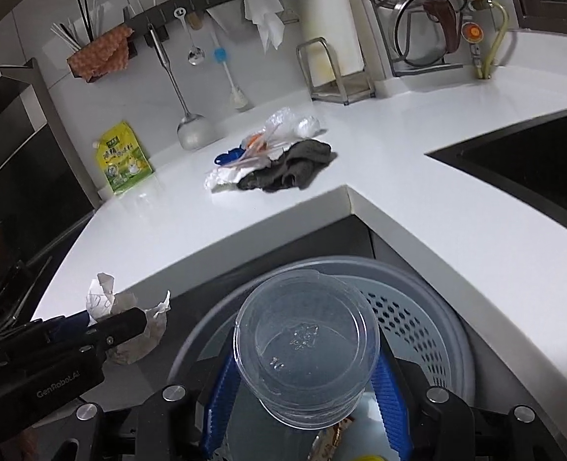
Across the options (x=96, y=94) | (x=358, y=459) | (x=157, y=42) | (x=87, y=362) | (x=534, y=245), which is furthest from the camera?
(x=96, y=94)

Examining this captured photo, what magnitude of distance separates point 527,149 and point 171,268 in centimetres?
45.6

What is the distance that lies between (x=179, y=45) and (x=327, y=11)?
38.3cm

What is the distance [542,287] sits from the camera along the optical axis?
11.9 centimetres

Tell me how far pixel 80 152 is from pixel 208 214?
2.101 feet

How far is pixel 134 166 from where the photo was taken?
0.743m

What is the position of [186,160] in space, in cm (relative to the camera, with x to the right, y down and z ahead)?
(-24.0, -17.6, 71.1)

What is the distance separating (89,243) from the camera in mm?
490

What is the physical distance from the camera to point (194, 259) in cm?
28.9

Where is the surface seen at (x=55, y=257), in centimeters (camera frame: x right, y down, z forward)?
(-52.6, 4.2, 55.0)

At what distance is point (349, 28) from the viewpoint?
0.481 meters

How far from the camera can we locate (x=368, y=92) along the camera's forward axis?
61.4 cm

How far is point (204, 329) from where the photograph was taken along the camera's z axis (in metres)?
0.294

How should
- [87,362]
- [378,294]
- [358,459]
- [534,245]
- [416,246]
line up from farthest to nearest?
[358,459] > [378,294] > [416,246] > [534,245] > [87,362]

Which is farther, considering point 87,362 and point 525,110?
point 525,110

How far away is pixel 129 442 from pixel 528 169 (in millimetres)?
470

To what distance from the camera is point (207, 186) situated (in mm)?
407

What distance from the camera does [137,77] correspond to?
26.26 inches

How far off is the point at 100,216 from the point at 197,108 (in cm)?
37.3

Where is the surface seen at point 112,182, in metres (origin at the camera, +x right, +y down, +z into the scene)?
(-0.469, -0.143, 0.734)

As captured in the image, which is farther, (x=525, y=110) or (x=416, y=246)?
(x=525, y=110)

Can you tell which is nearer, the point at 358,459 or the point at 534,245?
the point at 534,245

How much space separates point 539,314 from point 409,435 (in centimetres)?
11.2
